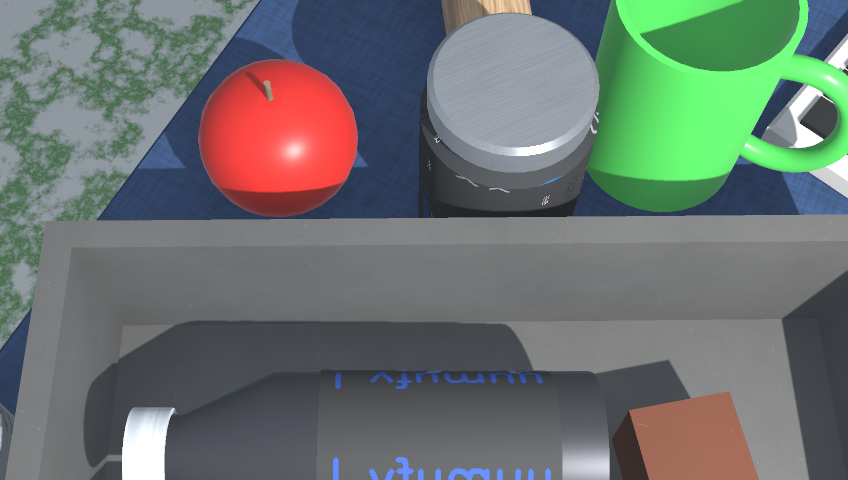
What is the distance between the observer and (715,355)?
42.8cm

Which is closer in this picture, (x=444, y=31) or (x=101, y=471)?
(x=101, y=471)

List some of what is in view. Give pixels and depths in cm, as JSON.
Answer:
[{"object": "mug", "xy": [700, 114], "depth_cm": 39.1}]

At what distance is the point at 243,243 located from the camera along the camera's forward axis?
36.8 cm

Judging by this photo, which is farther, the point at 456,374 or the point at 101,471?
the point at 101,471

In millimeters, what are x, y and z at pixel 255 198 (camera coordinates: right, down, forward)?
(-66, -16, 420)

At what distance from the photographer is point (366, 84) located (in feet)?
1.596

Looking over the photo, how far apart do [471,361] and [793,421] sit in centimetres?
12.6

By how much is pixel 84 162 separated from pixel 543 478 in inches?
36.73

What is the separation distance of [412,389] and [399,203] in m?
0.129

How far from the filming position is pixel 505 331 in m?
0.431

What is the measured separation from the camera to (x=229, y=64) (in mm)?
491

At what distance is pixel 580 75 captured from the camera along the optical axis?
364 mm

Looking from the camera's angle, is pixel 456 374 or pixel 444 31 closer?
pixel 456 374

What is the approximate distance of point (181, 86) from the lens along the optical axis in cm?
120.7

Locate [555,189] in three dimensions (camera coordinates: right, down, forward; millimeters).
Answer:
(46, -18, 377)

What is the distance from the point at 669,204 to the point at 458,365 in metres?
0.114

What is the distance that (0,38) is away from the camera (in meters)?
1.234
